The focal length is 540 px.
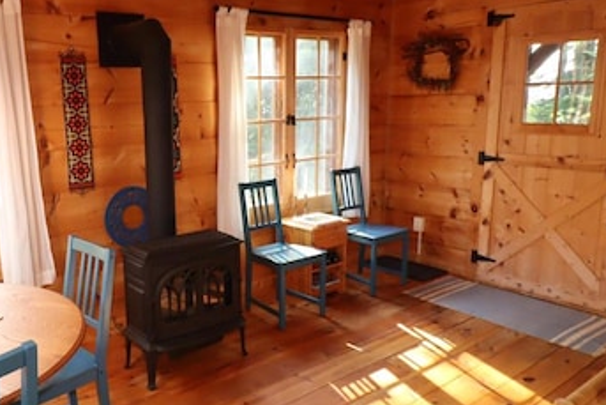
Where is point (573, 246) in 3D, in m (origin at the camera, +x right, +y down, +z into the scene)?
(1.76, 0.30, 4.04)

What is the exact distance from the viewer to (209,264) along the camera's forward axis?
2.88 m

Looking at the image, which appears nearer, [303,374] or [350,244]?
[303,374]

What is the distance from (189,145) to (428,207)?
7.14 ft

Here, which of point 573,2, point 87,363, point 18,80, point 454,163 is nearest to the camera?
point 87,363

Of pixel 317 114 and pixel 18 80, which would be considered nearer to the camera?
pixel 18 80

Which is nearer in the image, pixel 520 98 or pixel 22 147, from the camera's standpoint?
pixel 22 147

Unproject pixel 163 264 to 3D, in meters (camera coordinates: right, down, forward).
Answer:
(-0.72, 0.32, 2.68)

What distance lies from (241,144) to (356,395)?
171 centimetres

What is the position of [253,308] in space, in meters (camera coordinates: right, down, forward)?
(-0.37, 0.75, 3.81)

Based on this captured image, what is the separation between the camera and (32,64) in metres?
2.71

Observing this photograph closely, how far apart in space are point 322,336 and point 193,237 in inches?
43.2

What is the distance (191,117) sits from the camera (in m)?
3.46

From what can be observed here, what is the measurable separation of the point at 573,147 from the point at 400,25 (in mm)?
1624

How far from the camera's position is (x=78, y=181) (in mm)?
2956

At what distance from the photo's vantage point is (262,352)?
125 inches

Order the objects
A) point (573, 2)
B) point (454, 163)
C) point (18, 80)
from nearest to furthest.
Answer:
point (18, 80) < point (573, 2) < point (454, 163)

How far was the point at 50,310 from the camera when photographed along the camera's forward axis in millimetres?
1866

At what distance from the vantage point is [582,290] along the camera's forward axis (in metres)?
4.05

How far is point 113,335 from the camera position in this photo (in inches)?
127

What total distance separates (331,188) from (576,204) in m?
1.62

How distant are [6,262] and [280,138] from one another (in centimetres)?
214

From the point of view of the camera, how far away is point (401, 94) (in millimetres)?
4741
